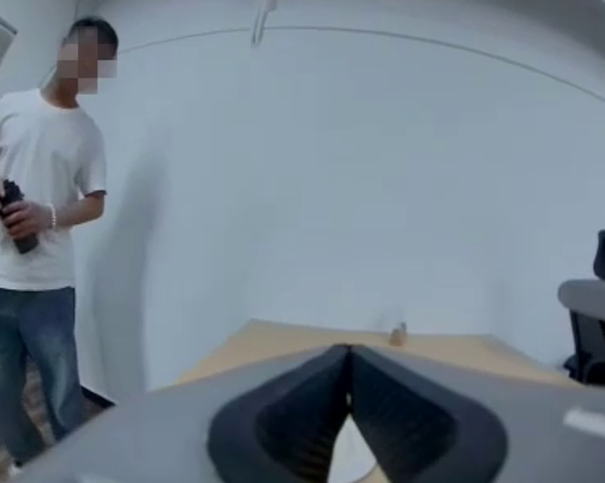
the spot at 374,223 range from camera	0.940 metres
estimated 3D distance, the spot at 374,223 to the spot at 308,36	1.013 metres
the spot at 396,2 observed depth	0.965 metres
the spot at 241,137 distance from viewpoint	1.041 metres
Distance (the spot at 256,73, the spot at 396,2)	0.915 metres
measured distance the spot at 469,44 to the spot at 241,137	1.301 metres
